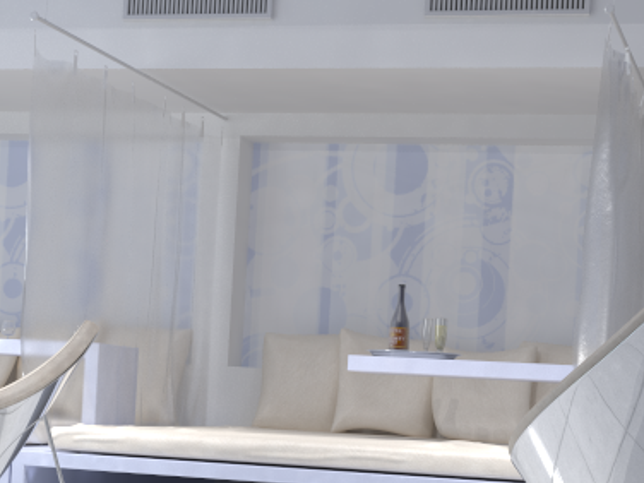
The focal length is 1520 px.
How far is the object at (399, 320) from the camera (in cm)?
651.4
